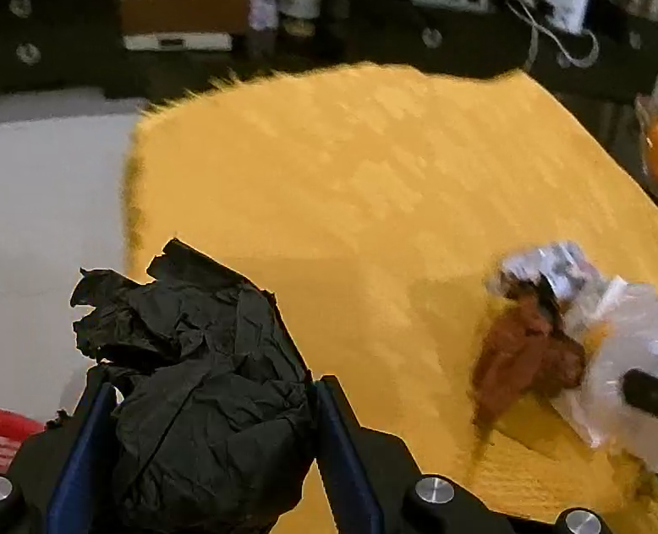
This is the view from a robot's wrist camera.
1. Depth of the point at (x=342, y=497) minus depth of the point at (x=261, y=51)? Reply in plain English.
About -141.1 cm.
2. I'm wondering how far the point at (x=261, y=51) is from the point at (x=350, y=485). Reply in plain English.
Close to 159.1 cm.
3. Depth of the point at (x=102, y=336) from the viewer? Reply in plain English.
Roughly 12.7 cm.
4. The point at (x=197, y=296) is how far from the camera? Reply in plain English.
It's roughly 13.7 cm from the lens.
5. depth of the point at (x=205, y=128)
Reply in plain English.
Maybe 51.1 cm.
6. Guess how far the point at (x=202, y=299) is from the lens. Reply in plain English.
Somewhere near 13.5 cm.
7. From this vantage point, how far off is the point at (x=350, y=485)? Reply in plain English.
Close to 8.7 cm.
